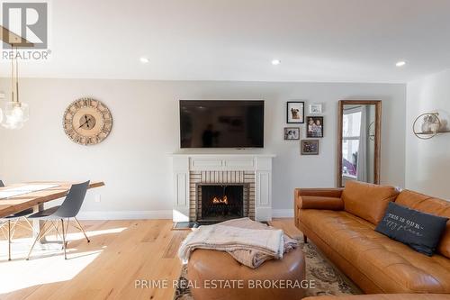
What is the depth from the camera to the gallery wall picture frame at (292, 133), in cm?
378.5
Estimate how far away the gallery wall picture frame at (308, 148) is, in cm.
379.5
